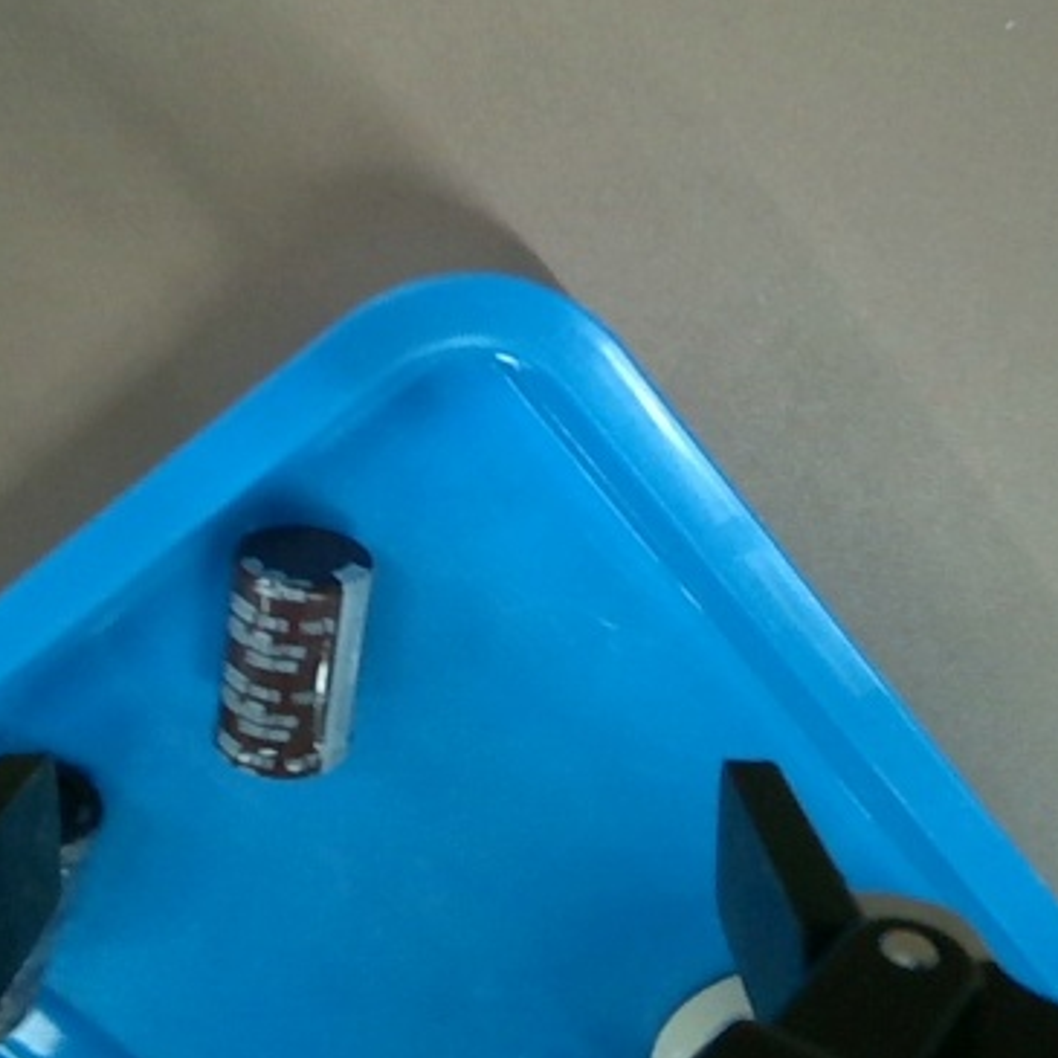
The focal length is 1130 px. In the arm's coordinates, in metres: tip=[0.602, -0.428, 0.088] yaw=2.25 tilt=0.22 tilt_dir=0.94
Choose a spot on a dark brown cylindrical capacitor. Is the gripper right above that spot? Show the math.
Dark brown cylindrical capacitor: pixel (297, 578)
Going straight down, the gripper lands at: (388, 555)
Offset right in the picture ≈ -0.018 m
Offset up in the picture ≈ 0.008 m (measured parallel to the ground, though from here the point appears below the landing spot)
Picture right, in the arm's axes = (cos(yaw), sin(yaw)) = (cos(2.25), sin(2.25)) = (-0.628, 0.778)
Picture up, in the arm's axes = (-sin(yaw), cos(yaw)) = (-0.778, -0.628)
Move = offset right × picture right + offset up × picture up = -0.018 × (-0.628, 0.778) + 0.008 × (-0.778, -0.628) = (0.005, -0.019) m
Goal = tip + move = (0.602, -0.428) + (0.005, -0.019) = (0.607, -0.447) m
Length of the move = √(0.005² + (-0.019)²) = 0.01965 m
Lined up (within 0.02 m)? 0.01965 < 0.02, so yes
